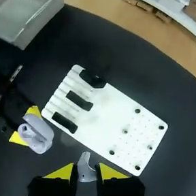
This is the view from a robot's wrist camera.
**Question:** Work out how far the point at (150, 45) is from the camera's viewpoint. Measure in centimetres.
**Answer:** 40.2

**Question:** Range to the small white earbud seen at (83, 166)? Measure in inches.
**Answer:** 3.7

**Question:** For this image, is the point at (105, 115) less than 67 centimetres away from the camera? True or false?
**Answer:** true

